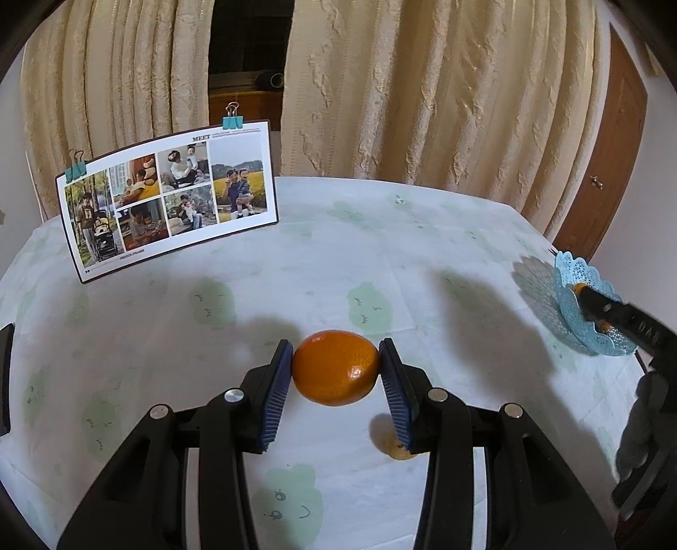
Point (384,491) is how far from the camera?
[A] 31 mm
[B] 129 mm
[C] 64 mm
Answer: [B]
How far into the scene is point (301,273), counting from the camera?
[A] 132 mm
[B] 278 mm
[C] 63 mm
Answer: [B]
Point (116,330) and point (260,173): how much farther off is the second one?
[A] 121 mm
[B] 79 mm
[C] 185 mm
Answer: [A]
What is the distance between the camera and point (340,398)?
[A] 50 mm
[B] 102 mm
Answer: [B]
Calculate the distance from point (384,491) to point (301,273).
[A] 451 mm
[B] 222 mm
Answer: [B]
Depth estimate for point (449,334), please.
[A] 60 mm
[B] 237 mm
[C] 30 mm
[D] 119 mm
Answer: [B]
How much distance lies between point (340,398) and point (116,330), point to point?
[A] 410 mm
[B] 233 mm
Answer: [B]
